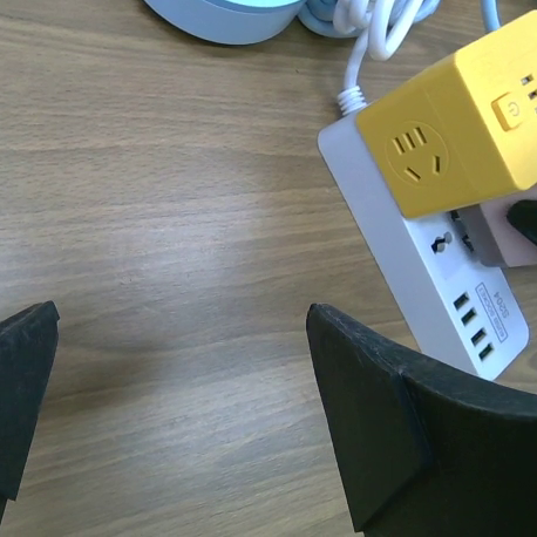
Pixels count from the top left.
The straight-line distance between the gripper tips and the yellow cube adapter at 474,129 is 128mm.
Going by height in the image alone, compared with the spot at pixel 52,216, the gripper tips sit lower.
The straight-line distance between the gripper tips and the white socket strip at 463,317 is 172mm.
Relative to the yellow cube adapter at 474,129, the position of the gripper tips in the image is lower.
